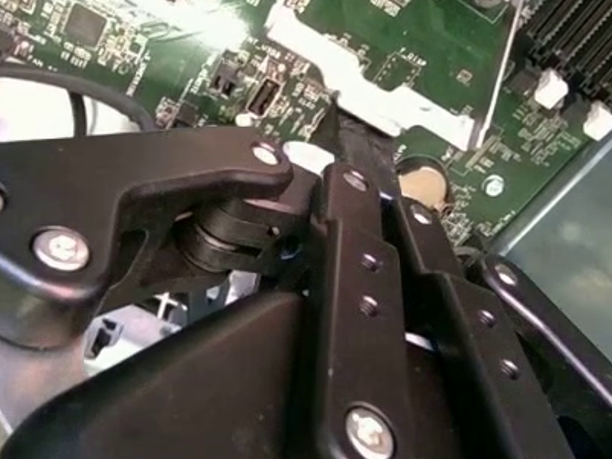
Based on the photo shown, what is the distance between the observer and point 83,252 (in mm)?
71

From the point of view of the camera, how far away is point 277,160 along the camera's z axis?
119 mm

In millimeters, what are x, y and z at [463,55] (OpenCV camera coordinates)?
(50, -55, 189)

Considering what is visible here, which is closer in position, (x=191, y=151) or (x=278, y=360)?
(x=278, y=360)

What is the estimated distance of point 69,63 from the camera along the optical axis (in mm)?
191

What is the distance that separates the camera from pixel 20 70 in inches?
7.25

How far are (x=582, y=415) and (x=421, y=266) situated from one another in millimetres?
36

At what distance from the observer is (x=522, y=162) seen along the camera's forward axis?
0.694 feet

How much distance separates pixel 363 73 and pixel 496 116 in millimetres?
48

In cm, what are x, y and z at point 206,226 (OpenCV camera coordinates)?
(-1.8, -0.1, 10.9)

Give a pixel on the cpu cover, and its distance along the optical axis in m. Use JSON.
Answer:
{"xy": [403, 96], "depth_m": 0.194}

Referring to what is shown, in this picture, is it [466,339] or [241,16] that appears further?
[241,16]

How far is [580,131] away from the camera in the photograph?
20.5 cm

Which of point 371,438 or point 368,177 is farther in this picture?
point 368,177

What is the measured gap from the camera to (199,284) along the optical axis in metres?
0.110

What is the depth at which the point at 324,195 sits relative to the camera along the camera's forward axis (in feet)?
0.376

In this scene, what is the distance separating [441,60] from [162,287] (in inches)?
4.97

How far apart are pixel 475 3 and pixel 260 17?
0.215 feet
